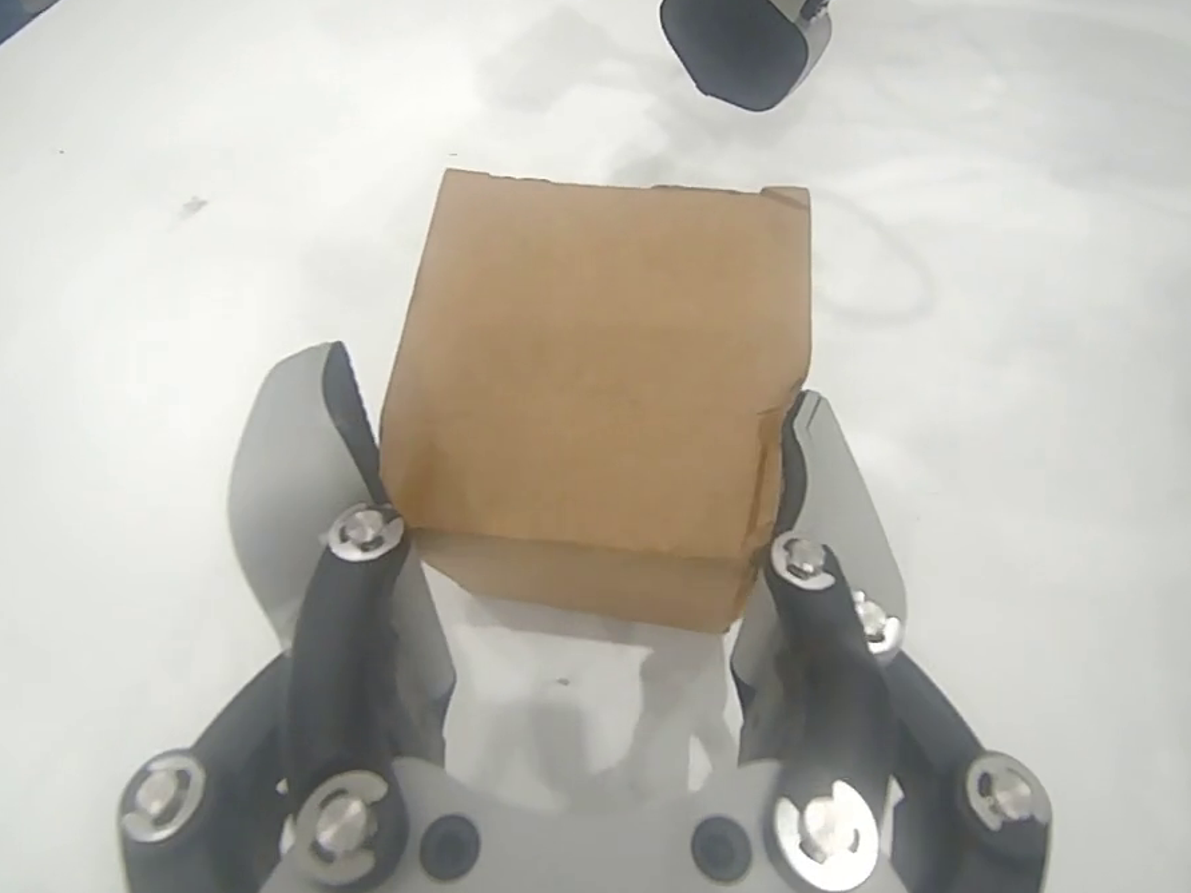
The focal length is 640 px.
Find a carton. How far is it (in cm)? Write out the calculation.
Position in the image: (606, 380)
Opposite edges: (398, 347), (784, 417)
Size in the image = √((784 − 398)² + (417 − 347)²) = 392 px
Real size ≈ 7.5 cm
Distance = focal length × real size / size in the image = 640 × 7.5 / 392 = 12.2 cm
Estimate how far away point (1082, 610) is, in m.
0.183
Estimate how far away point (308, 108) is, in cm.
28.1
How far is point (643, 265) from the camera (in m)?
0.134
